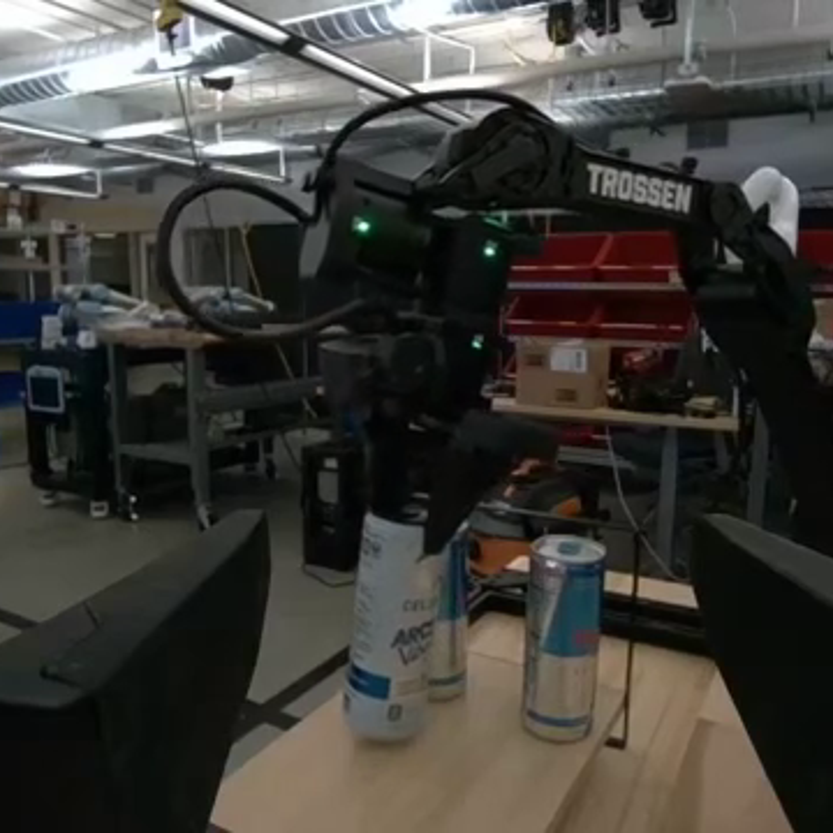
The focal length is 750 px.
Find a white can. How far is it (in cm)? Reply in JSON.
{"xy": [399, 575], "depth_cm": 47.7}
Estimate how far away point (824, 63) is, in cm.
434.2
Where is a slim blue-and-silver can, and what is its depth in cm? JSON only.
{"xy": [563, 593], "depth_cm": 51.2}
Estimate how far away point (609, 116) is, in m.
5.226
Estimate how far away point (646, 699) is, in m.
0.666
